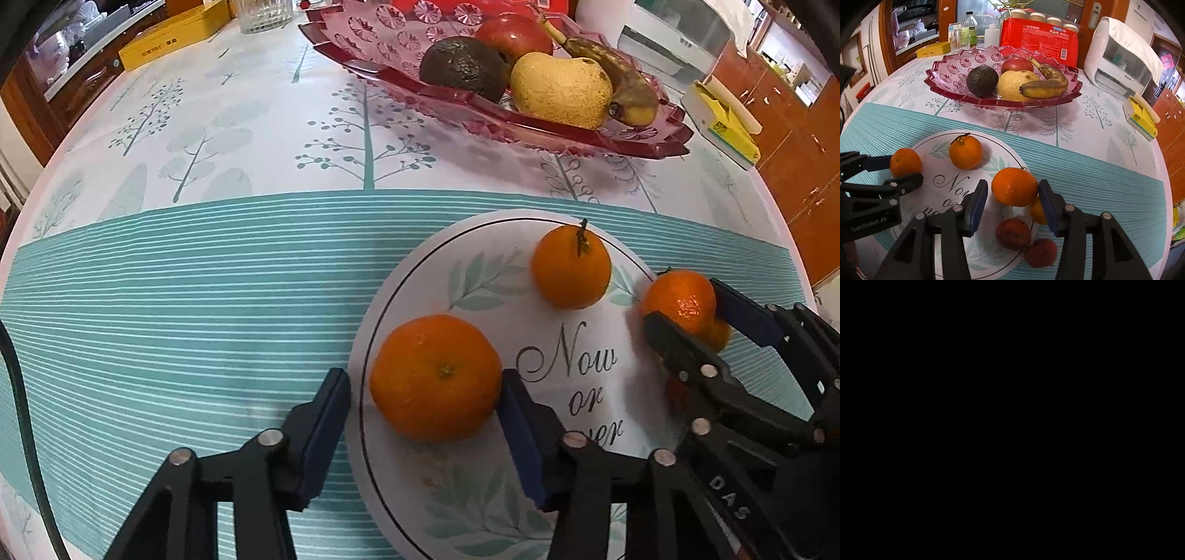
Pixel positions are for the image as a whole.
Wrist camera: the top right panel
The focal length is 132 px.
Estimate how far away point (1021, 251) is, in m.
0.11
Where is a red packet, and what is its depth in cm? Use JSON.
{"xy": [1040, 46], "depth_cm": 33.4}
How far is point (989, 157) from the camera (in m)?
0.17
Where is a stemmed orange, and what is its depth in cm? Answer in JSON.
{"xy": [965, 151], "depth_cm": 13.3}
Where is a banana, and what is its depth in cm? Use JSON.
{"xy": [1047, 84], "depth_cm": 15.2}
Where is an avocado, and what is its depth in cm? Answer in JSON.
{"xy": [982, 80], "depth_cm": 19.3}
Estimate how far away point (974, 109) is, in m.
0.21
